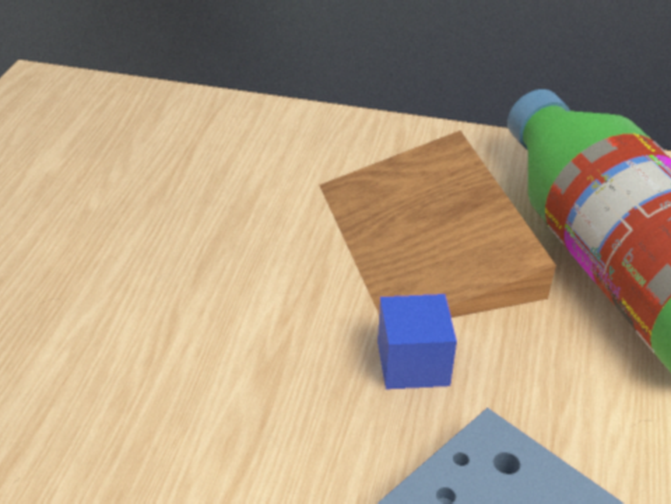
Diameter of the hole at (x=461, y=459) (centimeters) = 0.6
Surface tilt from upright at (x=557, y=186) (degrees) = 20
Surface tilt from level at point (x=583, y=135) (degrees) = 23
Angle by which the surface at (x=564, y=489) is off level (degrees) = 0
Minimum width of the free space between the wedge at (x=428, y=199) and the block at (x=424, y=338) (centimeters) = 0.7
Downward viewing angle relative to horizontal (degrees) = 41
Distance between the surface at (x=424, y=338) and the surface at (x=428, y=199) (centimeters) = 11.3
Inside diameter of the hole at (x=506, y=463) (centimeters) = 1.0
